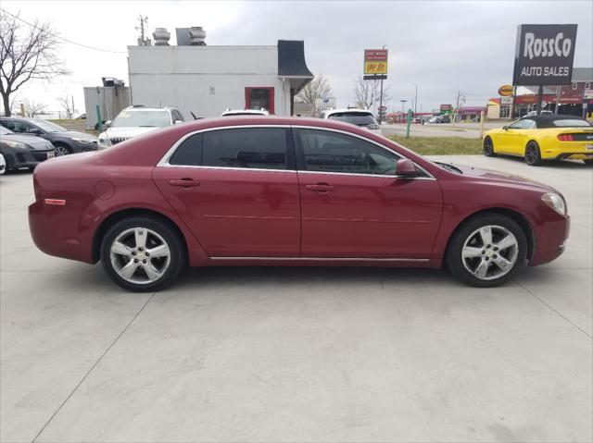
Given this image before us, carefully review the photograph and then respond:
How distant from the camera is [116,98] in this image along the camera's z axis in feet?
93.2

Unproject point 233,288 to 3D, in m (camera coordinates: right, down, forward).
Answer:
(-0.59, 0.62, 4.27)

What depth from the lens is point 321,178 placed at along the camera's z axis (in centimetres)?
403

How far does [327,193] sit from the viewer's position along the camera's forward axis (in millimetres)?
4004

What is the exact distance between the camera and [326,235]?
13.4 ft

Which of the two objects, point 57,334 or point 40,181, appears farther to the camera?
point 40,181

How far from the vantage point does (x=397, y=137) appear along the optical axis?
24344 mm

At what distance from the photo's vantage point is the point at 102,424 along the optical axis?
7.88 feet

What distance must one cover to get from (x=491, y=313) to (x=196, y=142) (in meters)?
2.89

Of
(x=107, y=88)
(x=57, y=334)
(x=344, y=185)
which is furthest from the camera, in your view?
(x=107, y=88)

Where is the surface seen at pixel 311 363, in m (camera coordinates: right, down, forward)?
(0.10, 0.92, 2.97)

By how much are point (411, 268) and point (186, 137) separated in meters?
2.62

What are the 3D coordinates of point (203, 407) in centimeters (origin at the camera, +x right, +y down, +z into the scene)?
(-51, 102, 254)

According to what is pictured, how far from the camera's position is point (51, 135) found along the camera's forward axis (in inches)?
567

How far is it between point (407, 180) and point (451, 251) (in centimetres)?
78

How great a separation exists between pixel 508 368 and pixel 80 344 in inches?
113

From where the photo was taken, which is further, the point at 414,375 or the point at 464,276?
the point at 464,276

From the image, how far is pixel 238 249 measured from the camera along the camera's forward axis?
413 cm

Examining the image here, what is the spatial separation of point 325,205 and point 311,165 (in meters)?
0.39

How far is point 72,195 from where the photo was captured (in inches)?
158

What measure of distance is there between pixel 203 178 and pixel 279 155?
696mm

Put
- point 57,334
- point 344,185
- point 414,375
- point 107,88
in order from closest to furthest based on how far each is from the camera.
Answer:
point 414,375, point 57,334, point 344,185, point 107,88
